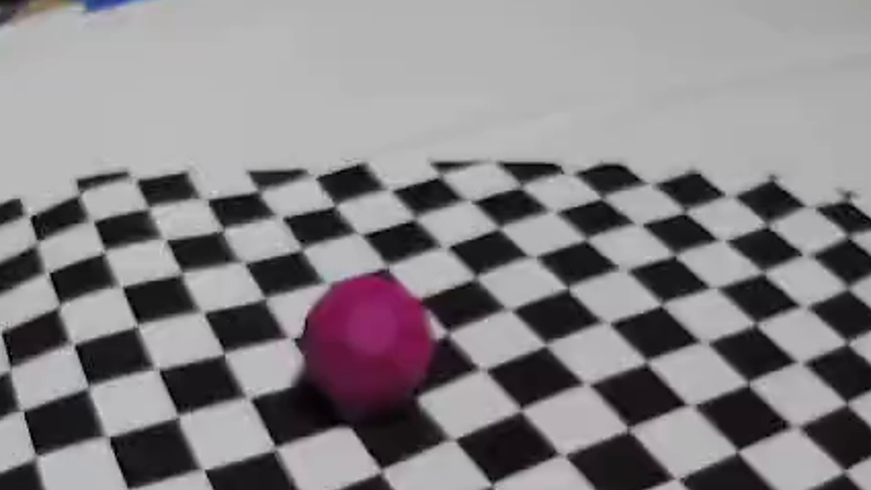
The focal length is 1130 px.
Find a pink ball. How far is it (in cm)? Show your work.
Pixel: (365, 343)
Edges: (322, 298), (413, 390)
Span in the image = √((413 - 322)² + (390 - 298)²) = 129 px
Real span ≈ 3.3 cm
Distance from the camera = focal length · real span / span in the image = 1130 · 3.3 / 129 = 28.9 cm
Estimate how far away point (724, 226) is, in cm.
35.7
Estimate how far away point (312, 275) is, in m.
0.34
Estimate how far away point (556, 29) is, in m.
0.48
